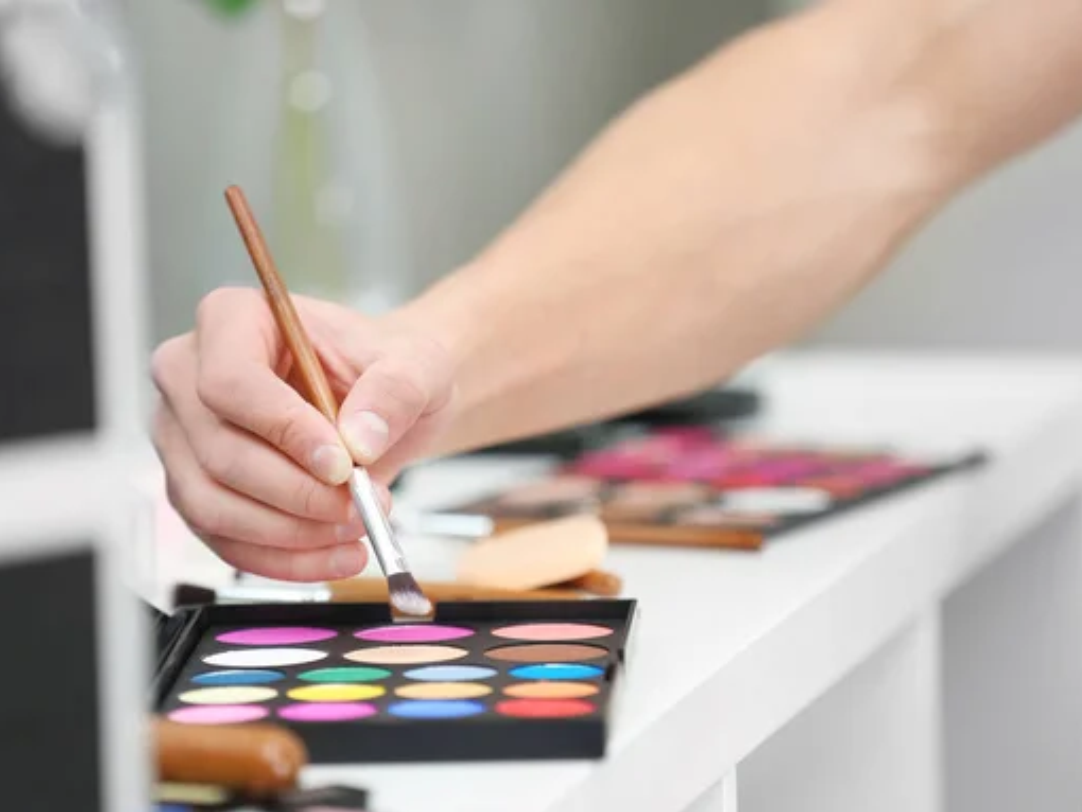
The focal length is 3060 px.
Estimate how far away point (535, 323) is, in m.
1.239
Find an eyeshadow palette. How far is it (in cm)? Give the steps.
Position in the image: (709, 488)
Edges: (442, 509), (981, 459)
Size in pixels = sqrt((981 - 442)^2 + (509 - 459)^2) = 541 px
Actual size: about 24.7 cm
Distance from the camera = focal length * actual size / size in pixels = 3060 * 24.7 / 541 = 139.7 cm
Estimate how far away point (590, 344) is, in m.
1.261
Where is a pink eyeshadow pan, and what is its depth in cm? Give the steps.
Position in the image: (276, 637)
Edges: (217, 639), (334, 634)
Size in pixels = sqrt((334 - 217)^2 + (639 - 634)^2) = 117 px
Actual size: about 4.0 cm
Distance from the camera = focal length * actual size / size in pixels = 3060 * 4.0 / 117 = 104.6 cm
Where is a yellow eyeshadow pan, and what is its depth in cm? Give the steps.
Position in the image: (442, 692)
Edges: (395, 692), (491, 690)
Size in pixels = sqrt((491 - 395)^2 + (692 - 690)^2) = 96 px
Actual size: about 3.0 cm
Distance from the camera = focal length * actual size / size in pixels = 3060 * 3.0 / 96 = 95.6 cm
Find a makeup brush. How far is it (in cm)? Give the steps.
Position in the image: (327, 408)
Edges: (230, 187), (416, 611)
Size in pixels = sqrt((416 - 230)^2 + (611 - 187)^2) = 463 px
Actual size: about 15.7 cm
Distance from the camera = focal length * actual size / size in pixels = 3060 * 15.7 / 463 = 103.8 cm
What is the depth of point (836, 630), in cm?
117.2
